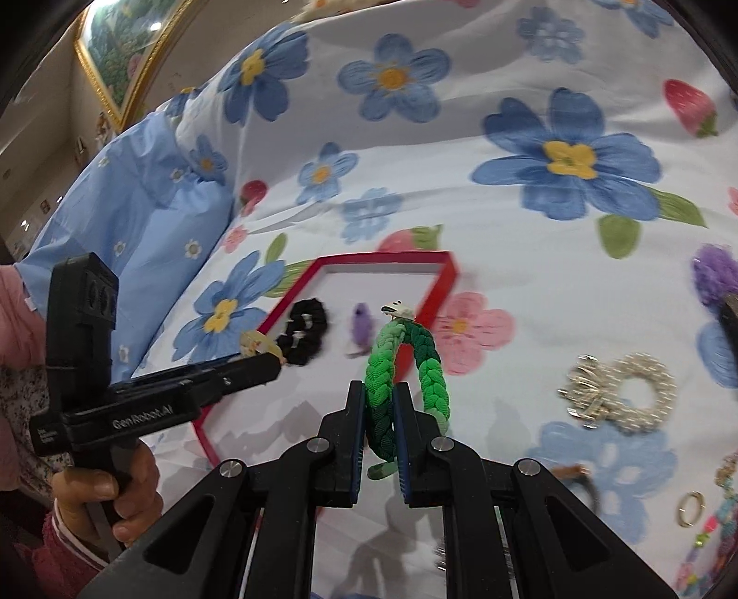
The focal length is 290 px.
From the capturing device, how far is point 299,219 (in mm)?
513

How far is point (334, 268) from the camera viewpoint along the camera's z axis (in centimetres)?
39.0

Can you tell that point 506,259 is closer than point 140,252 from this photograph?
Yes

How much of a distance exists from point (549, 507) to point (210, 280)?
66.5 cm

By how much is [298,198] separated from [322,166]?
79 millimetres

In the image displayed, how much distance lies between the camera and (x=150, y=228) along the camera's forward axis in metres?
0.631

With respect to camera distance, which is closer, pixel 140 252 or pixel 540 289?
pixel 540 289

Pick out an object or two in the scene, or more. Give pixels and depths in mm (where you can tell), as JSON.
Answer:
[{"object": "beaded bracelet", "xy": [723, 522]}, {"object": "blue pillow", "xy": [138, 215], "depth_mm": 632}, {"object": "pearl scrunchie", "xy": [639, 399]}, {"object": "tray", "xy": [440, 290], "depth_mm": 249}, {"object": "gold ring", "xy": [690, 508]}, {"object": "green braided bracelet", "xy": [382, 369]}]

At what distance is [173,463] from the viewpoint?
0.226m

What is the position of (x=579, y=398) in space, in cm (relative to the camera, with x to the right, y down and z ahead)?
(13.9, 6.3, 14.3)

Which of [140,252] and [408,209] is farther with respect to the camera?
[140,252]

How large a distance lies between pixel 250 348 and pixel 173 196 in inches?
30.48

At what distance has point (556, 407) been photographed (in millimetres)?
149

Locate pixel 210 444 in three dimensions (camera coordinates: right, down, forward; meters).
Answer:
(-0.184, 0.163, 0.260)

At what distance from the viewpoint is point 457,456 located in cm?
6.9

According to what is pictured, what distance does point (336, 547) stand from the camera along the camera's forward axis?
0.141 m

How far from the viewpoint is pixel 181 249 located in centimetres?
59.7

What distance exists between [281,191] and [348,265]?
1.077 feet
